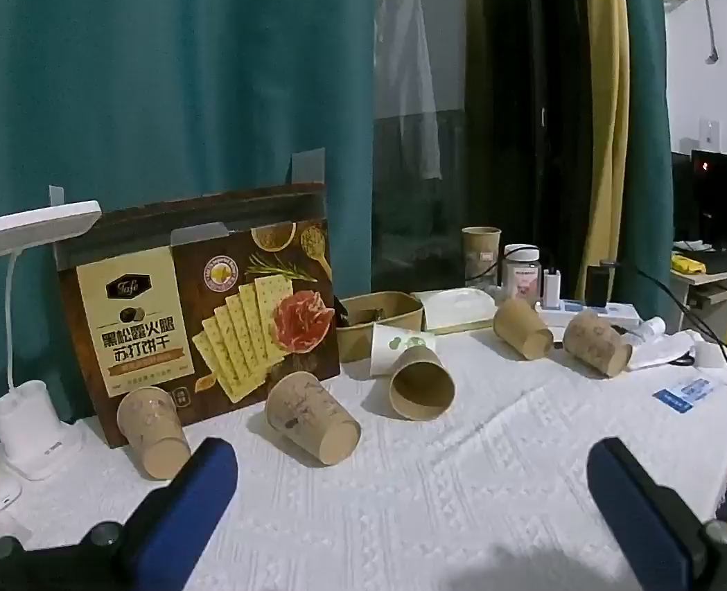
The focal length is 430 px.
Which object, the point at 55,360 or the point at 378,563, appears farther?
the point at 55,360

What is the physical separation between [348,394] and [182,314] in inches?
8.95

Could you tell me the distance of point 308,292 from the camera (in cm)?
53.0

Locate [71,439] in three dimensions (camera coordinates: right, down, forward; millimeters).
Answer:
(-363, 166, 410)

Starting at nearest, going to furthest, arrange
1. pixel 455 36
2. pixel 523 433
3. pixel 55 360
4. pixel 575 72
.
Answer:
pixel 523 433 → pixel 55 360 → pixel 575 72 → pixel 455 36

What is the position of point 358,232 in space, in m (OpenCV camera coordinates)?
(-0.008, -0.098, 0.658)

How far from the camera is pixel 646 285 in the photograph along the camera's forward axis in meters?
1.01

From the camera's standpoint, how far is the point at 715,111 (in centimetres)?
139.7

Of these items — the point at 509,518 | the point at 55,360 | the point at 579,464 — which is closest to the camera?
the point at 509,518

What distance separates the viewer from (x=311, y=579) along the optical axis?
0.27 m

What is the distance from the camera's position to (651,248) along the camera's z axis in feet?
3.21

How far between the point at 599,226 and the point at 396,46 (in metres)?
0.82

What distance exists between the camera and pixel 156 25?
0.42 m

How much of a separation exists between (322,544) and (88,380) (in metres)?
0.31

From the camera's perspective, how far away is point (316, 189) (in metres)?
0.51

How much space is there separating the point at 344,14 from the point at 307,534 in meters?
0.61

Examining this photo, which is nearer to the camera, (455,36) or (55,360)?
(55,360)

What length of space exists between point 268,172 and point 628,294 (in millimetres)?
1030

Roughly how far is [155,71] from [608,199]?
3.521 ft

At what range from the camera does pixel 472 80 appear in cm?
123.7

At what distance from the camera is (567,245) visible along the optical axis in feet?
3.76

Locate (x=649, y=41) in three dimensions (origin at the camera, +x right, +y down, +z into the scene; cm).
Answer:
(76.4, -73.2, 83.2)

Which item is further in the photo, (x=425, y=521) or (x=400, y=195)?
(x=400, y=195)
